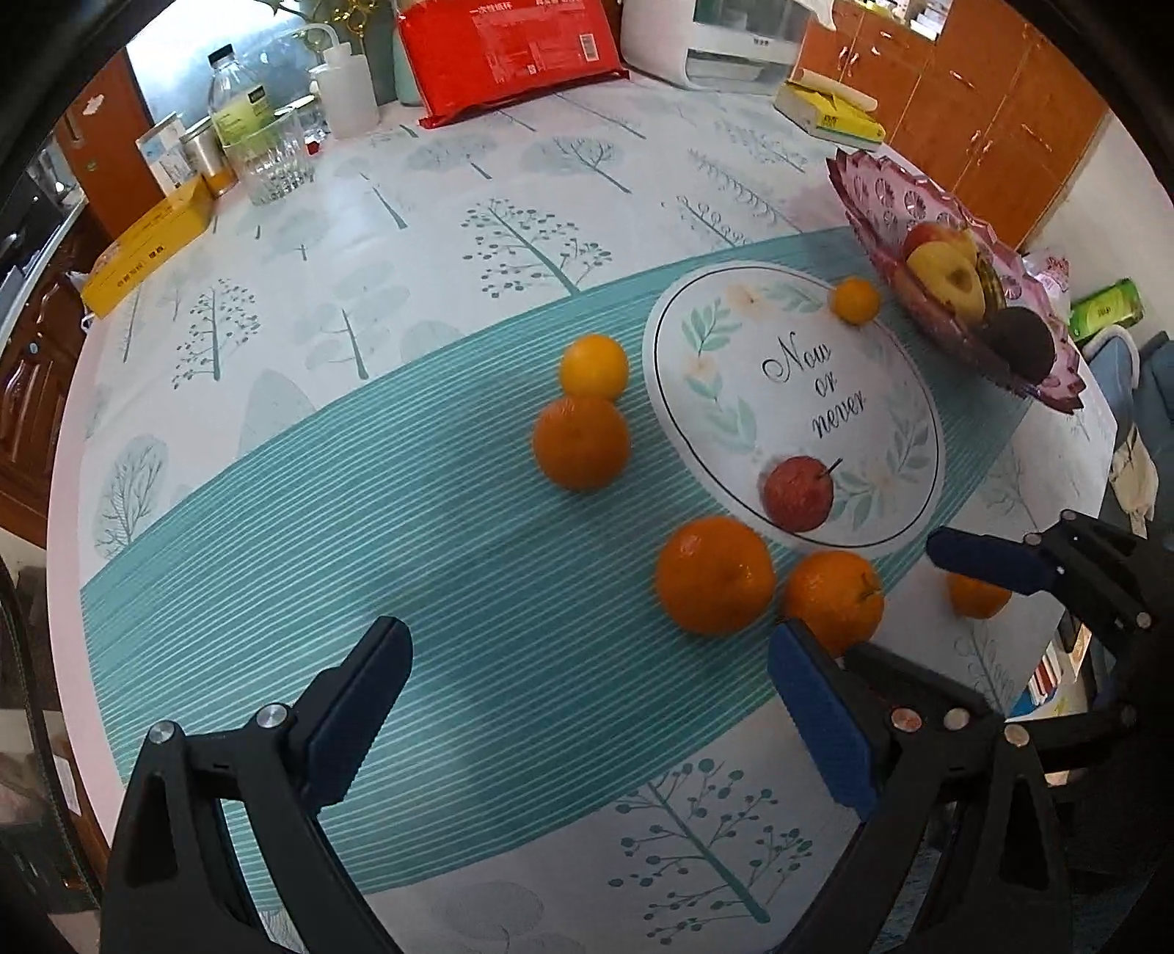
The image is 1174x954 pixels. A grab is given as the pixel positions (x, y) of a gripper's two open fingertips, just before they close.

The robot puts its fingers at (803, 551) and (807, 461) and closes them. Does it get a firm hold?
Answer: Yes

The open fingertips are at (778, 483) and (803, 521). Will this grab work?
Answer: No

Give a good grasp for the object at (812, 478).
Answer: [[756, 456], [824, 549]]

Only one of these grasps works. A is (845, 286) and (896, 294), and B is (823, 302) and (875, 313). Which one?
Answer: B

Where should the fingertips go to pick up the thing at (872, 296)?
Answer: [[820, 285], [880, 334]]

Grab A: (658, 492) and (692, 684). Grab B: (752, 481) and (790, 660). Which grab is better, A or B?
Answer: A

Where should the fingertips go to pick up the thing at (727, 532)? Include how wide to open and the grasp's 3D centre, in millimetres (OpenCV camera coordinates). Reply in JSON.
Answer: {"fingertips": [[691, 687], [706, 484]], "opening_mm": 86, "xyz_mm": [48, 34, 177]}

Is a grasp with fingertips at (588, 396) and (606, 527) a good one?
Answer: Yes

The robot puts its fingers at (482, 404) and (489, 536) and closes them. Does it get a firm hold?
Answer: No

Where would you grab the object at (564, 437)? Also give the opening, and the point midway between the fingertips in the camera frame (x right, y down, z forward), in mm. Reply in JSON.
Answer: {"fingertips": [[509, 452], [650, 464]], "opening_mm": 62, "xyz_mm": [-2, -17, 195]}

